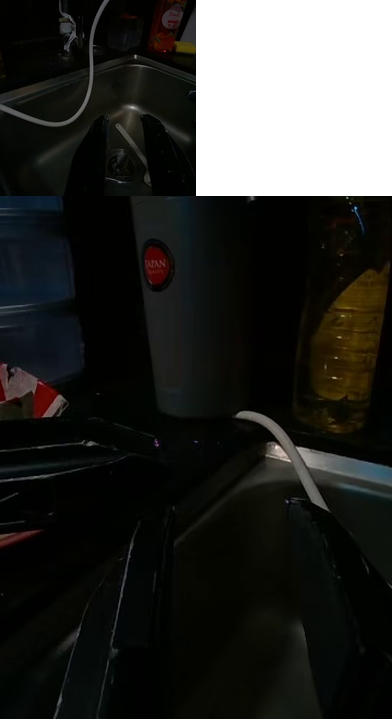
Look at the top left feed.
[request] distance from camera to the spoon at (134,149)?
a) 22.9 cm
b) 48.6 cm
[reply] b)
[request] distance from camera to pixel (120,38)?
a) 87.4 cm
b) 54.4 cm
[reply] b)
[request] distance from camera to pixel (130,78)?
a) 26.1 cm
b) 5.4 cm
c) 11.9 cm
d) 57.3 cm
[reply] d)
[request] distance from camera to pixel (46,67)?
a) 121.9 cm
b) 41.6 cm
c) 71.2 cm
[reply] b)
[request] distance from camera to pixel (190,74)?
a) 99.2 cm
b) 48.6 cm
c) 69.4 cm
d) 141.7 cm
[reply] b)
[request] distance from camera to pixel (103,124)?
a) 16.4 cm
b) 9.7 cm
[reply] b)
